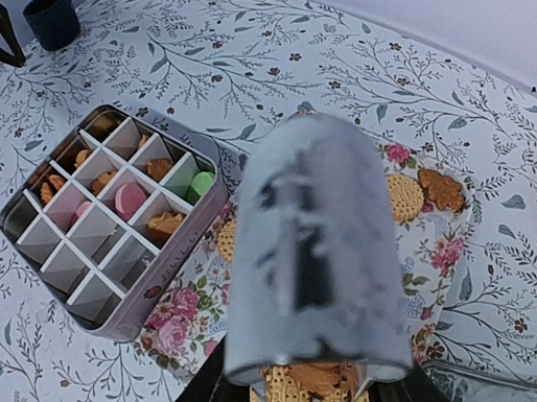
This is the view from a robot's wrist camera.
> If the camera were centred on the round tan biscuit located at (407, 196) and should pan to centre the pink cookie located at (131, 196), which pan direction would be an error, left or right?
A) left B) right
B
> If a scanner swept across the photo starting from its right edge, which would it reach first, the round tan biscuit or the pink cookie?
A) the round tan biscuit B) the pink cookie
A
